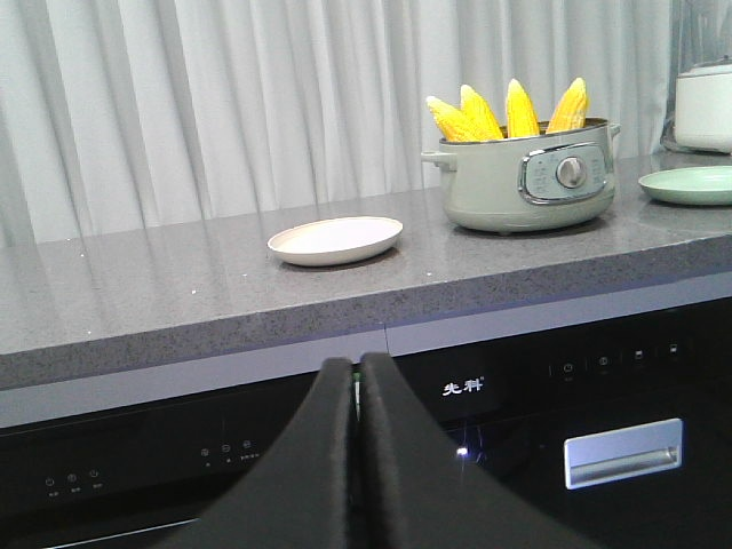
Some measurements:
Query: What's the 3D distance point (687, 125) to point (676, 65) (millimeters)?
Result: roughly 147 mm
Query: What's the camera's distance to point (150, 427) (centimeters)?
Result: It's 66.0 cm away.
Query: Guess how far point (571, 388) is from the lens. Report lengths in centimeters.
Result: It's about 72.4 cm away.
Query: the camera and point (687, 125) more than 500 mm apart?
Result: yes
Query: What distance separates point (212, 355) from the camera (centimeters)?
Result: It's roughly 64.7 cm from the lens.
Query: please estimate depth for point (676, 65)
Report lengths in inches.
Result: 50.2 in, roughly.
